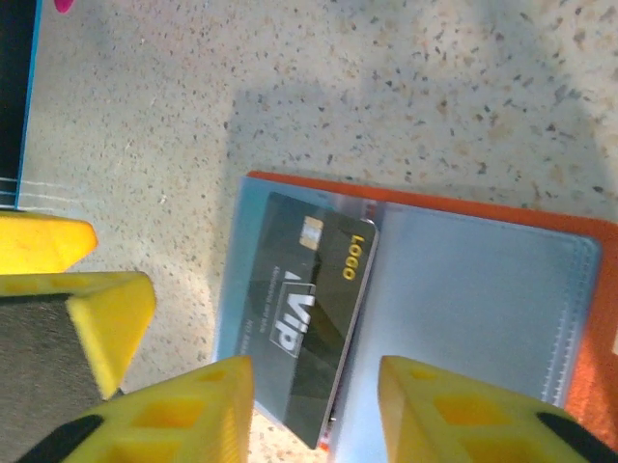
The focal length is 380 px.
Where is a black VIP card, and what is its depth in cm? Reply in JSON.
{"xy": [314, 255], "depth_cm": 13.9}
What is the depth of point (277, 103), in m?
0.173
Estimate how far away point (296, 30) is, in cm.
16.6
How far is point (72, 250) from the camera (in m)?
0.203
